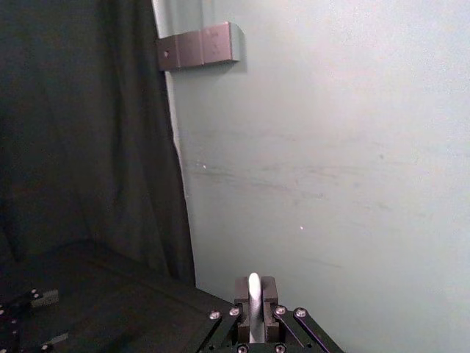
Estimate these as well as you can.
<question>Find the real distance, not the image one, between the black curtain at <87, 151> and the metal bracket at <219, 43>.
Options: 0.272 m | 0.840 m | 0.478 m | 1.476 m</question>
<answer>0.478 m</answer>
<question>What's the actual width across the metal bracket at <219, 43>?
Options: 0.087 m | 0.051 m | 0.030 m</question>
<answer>0.087 m</answer>
